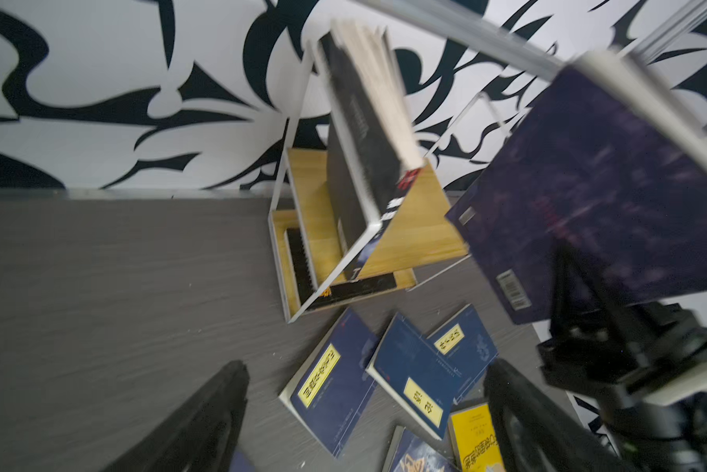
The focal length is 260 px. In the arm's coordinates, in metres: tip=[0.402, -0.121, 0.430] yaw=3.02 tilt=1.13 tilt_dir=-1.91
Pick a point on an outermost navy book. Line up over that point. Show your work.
Outermost navy book: at (328, 392)
Going straight down, the gripper lands at: (252, 417)
Error right in the image: about 0.114 m
Error up in the image: about 0.032 m
Image right, in the arm's axes = (cos(yaw), sin(yaw)) = (cos(3.02), sin(3.02)) = (-0.993, 0.121)
Image up, in the arm's axes = (-sin(yaw), cos(yaw)) = (-0.121, -0.993)
Move = error right * image right + error up * image up = 0.114 * (-0.993, 0.121) + 0.032 * (-0.121, -0.993) = (-0.117, -0.018) m
New position = tip + move = (0.402, -0.121) + (-0.117, -0.018) = (0.285, -0.139) m
Length of the move = sqrt((-0.117)^2 + (-0.018)^2) = 0.118 m
Lined up before the move (within 0.02 m)? 0.118 >= 0.02, so no
